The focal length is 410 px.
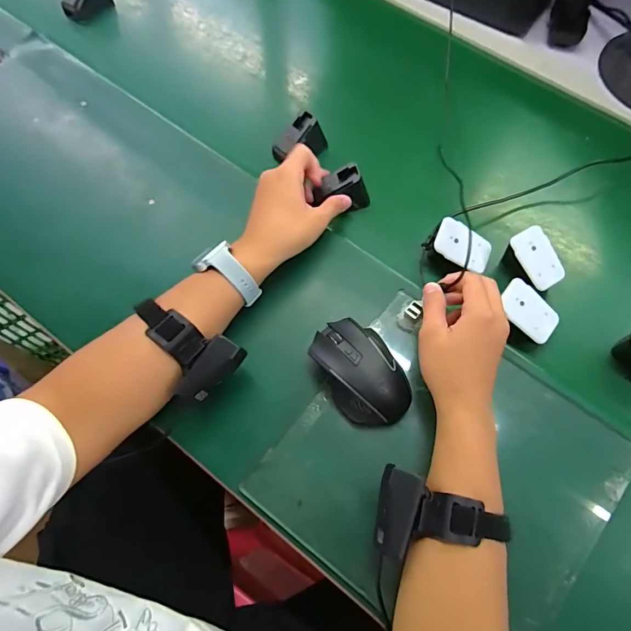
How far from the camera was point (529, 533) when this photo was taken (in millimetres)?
341

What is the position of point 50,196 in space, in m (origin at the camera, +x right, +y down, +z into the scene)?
(-0.333, -0.143, 0.604)

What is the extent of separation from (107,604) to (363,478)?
0.763 feet

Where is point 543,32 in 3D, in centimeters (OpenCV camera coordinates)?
(35.4, -42.2, 65.7)

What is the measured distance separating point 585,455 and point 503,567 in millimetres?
156

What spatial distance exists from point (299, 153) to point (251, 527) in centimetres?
79.1

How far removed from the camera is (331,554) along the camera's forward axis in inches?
13.83

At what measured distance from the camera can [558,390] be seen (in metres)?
0.395

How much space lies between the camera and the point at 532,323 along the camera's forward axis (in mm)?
412

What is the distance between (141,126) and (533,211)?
540 millimetres

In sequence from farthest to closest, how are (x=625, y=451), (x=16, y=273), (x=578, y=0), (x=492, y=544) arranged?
(x=578, y=0), (x=16, y=273), (x=625, y=451), (x=492, y=544)

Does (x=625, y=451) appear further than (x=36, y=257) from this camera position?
No

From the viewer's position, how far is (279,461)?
399mm

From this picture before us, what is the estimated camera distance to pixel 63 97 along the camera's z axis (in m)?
0.657

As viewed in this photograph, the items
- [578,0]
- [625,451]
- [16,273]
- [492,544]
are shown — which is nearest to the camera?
[492,544]

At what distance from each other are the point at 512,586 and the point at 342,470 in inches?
7.45

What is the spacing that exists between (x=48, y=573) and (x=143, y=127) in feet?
1.804

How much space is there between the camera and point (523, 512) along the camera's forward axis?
352mm

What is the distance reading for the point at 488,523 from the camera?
0.293 m

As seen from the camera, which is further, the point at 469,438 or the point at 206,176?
the point at 206,176

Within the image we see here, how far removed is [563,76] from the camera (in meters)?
0.615

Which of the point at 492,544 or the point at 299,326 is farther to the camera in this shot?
the point at 299,326

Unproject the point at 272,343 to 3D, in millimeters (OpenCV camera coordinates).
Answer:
(-43, 36, 467)
